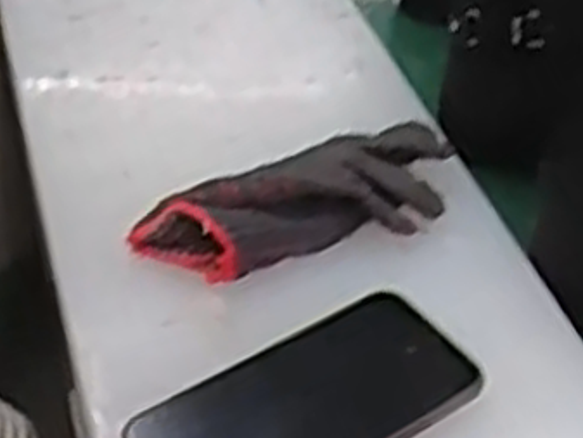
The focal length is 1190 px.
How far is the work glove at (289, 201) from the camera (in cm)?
64.3
